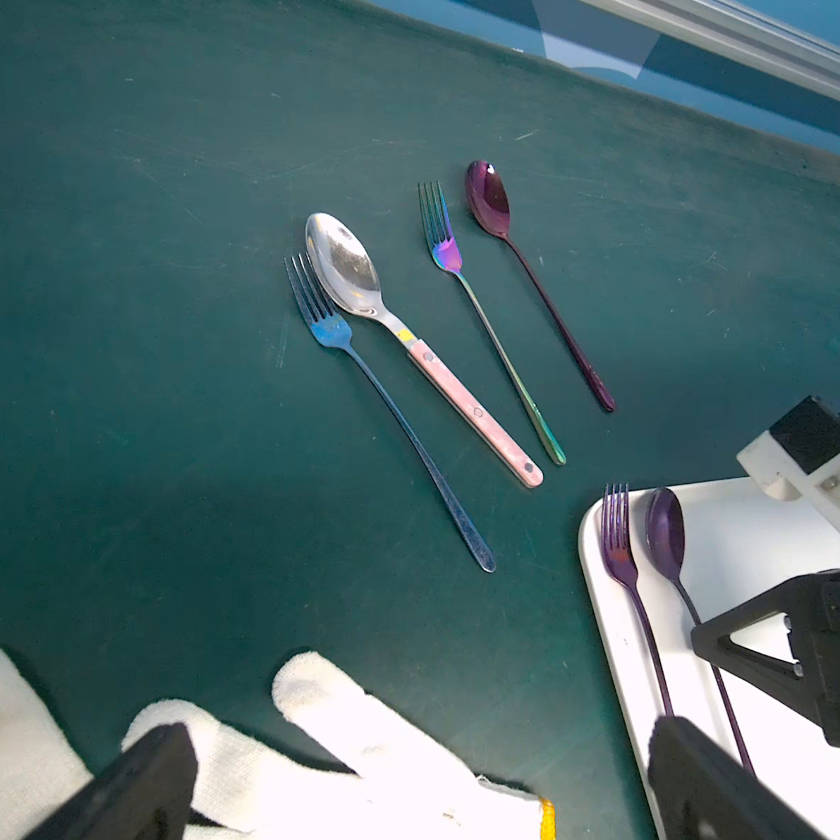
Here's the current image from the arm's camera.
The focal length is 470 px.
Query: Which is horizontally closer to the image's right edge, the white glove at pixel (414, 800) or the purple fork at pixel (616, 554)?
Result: the purple fork
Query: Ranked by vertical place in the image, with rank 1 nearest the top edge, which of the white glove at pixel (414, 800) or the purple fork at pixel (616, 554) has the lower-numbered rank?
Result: the purple fork
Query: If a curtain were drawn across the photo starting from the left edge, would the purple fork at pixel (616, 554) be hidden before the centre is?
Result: no
